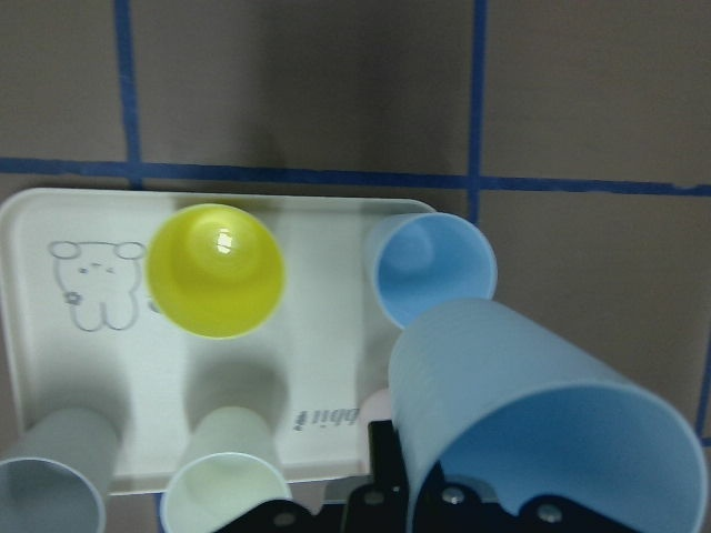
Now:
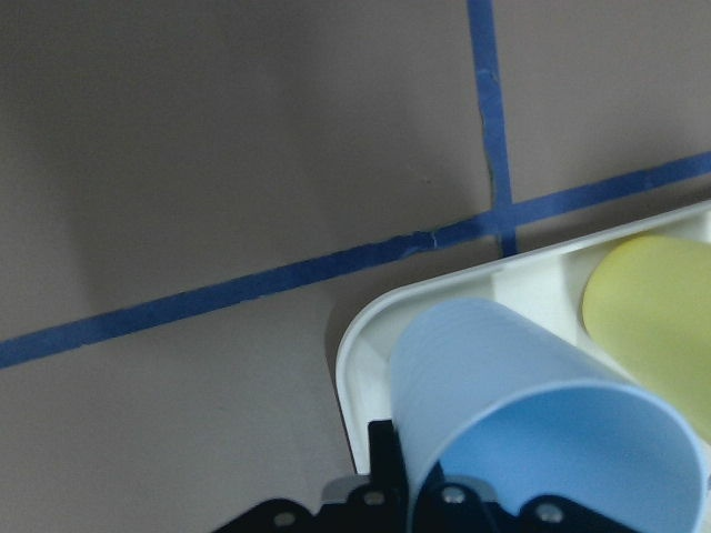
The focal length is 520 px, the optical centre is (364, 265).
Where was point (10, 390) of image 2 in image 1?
out of view
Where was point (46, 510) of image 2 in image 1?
out of view
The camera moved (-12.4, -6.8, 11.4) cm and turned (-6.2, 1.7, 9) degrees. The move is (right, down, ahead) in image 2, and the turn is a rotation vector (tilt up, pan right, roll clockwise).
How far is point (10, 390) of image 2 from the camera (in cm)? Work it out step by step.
Same point in image 1: out of view, so can't triangulate
Estimated depth ≈ 19.1 cm
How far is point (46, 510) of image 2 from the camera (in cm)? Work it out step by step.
Same point in image 1: out of view, so can't triangulate
Estimated depth ≈ 20.9 cm
